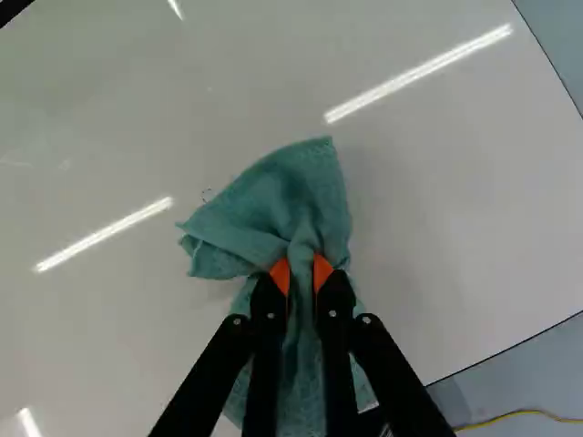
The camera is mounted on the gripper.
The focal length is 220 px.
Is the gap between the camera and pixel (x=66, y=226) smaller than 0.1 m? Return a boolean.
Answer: False
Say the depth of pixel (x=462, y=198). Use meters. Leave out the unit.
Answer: 0.198
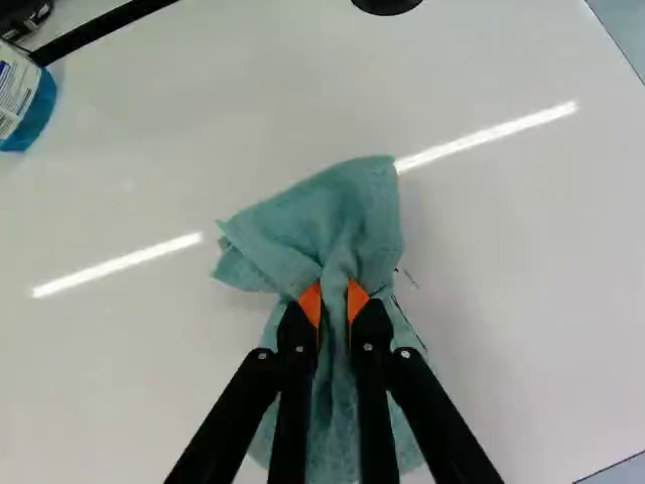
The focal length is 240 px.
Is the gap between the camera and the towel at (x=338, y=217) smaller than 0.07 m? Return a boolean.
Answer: False
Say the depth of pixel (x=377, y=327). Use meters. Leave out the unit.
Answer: 0.114
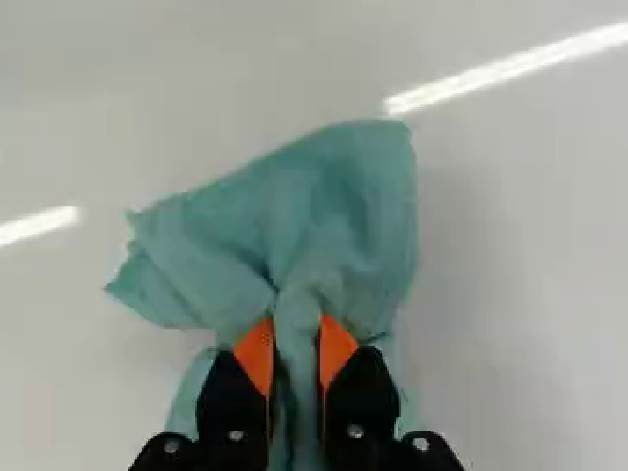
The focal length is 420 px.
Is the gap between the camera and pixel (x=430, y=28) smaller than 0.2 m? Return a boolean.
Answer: False
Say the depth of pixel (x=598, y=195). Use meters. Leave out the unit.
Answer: 0.261
